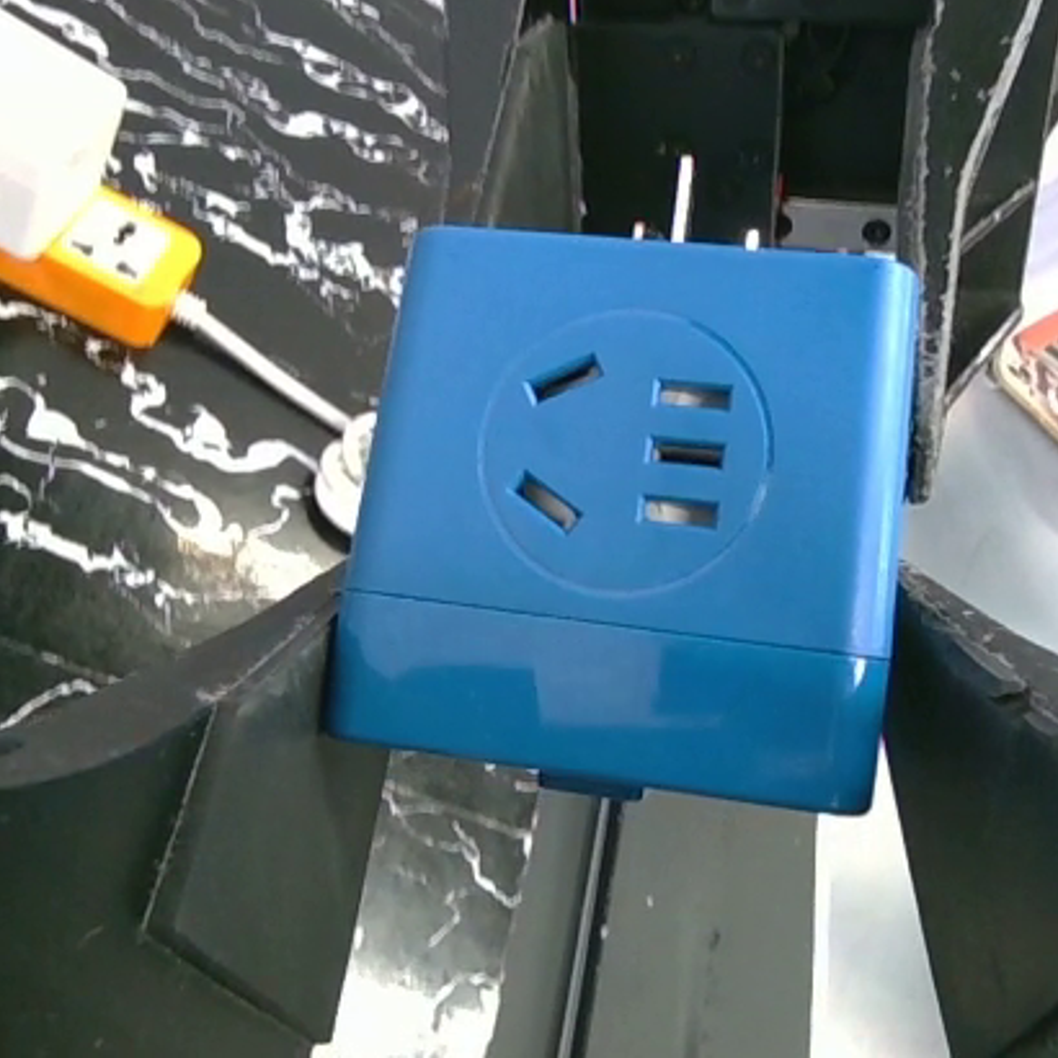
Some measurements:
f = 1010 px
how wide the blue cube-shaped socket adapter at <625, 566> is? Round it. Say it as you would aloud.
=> Six centimetres
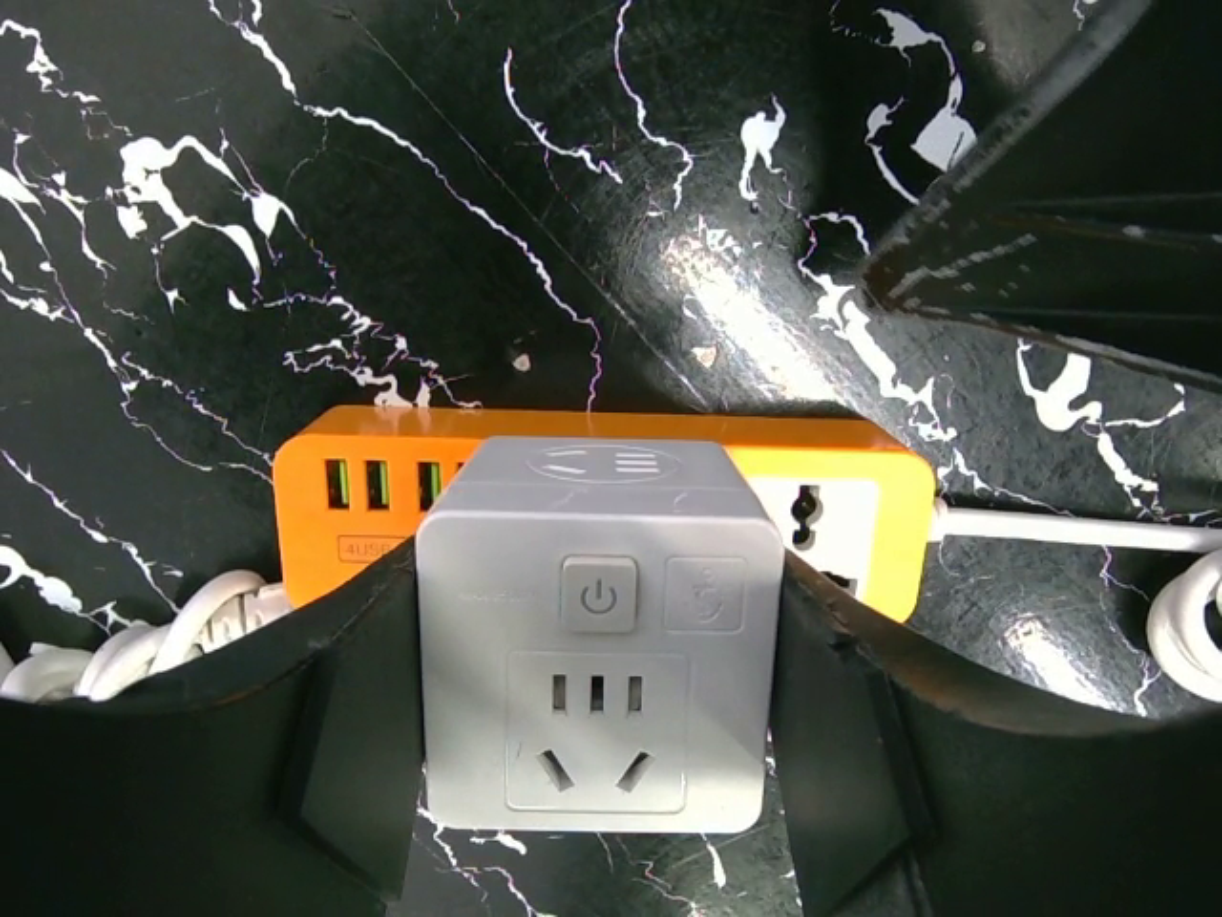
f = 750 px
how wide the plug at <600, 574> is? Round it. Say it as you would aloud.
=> Six centimetres
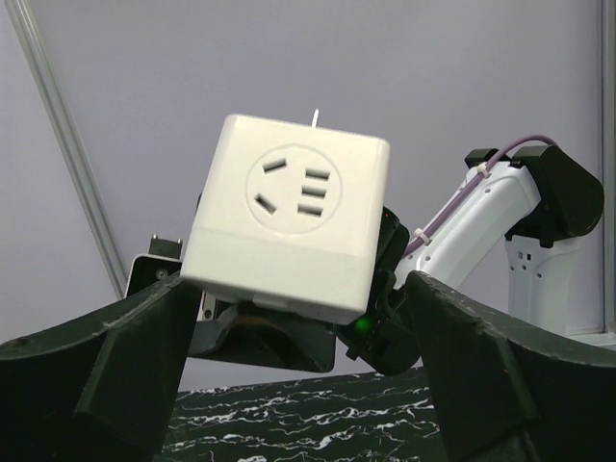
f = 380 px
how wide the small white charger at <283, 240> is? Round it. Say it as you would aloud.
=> Six centimetres
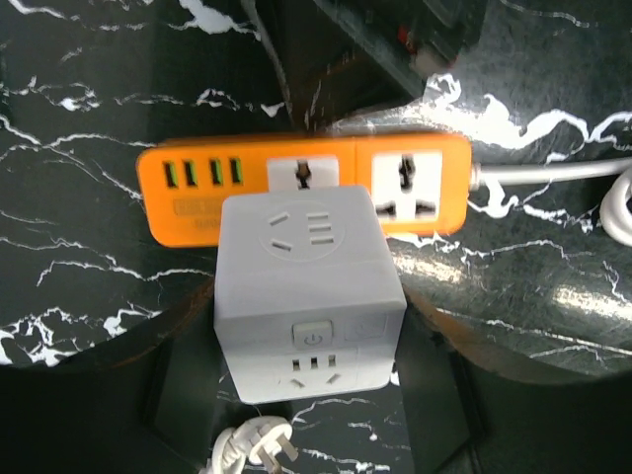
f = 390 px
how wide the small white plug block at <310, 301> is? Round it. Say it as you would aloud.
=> Six centimetres
